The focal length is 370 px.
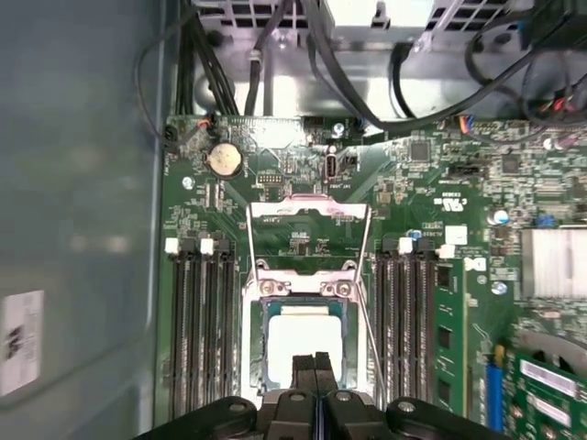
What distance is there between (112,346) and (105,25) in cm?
14.8

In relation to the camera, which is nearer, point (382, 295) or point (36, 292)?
point (36, 292)

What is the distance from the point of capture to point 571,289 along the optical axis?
21.7 centimetres

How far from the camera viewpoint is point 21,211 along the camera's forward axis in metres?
0.112

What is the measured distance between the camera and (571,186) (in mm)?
228

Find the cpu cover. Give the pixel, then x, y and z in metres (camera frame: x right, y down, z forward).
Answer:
(309, 203), at (0.011, -0.012, 0.227)

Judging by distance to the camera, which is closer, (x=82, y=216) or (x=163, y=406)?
(x=82, y=216)

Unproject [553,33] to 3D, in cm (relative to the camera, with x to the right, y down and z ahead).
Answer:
(12.6, -9.2, 17.4)

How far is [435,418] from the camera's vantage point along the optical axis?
0.315 ft

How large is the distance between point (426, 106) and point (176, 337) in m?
0.221

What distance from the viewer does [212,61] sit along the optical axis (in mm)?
242

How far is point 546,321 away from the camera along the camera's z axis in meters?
0.222

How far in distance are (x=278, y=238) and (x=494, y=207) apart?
5.41 inches

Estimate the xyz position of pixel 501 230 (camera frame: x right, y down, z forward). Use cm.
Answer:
(12.9, 0.4, 22.3)

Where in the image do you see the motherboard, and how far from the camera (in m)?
[431,211], 0.228 m

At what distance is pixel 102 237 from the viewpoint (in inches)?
6.41

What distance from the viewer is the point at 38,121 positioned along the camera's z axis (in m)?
0.118

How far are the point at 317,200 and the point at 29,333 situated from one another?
0.518 ft

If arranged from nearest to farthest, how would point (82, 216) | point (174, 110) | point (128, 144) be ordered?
point (82, 216) < point (128, 144) < point (174, 110)
